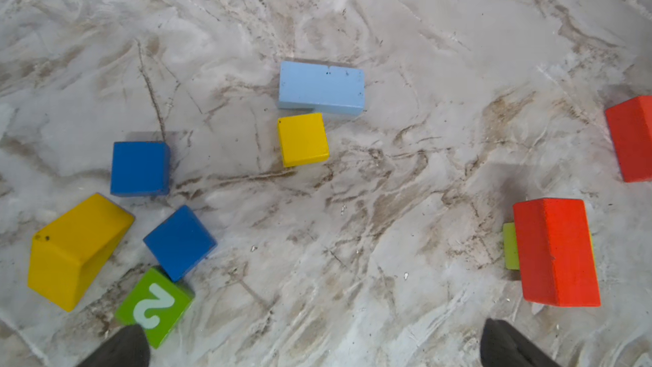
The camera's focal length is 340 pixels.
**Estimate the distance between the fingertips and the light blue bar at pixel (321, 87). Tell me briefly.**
17.2 centimetres.

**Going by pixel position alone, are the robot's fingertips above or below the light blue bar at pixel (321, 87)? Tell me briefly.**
In the shot, the robot's fingertips are below the light blue bar at pixel (321, 87).

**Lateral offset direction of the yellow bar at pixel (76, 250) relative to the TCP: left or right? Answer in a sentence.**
It's left for the yellow bar at pixel (76, 250).

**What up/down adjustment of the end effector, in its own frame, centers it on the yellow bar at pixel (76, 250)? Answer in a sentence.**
It's 3.6 centimetres down.

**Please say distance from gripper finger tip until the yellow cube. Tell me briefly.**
Roughly 14.5 centimetres.

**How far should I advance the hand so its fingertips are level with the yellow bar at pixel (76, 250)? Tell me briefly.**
7.9 centimetres or so.

